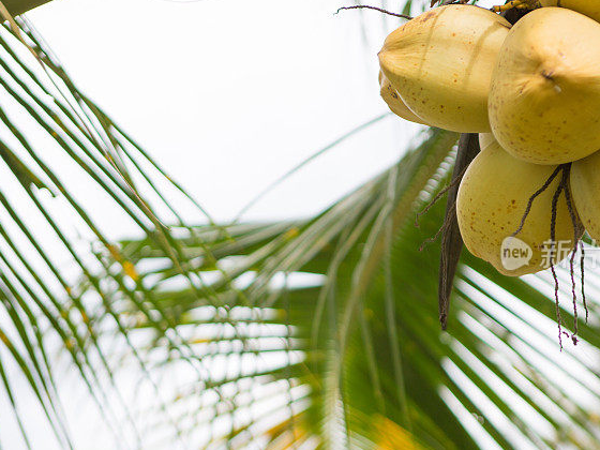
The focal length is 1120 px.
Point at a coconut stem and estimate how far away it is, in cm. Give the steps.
Location: (452, 225)
Edges: (441, 326), (467, 133)
Size in pixels = √((467 - 441)² + (326 - 133)²) = 195 px
Actual size ≈ 23.7 cm
Depth = focal length · actual size / size in pixels = 1120 · 23.7 / 195 = 136.1 cm
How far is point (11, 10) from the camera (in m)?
1.414
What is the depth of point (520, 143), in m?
1.140
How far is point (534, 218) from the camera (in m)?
1.232
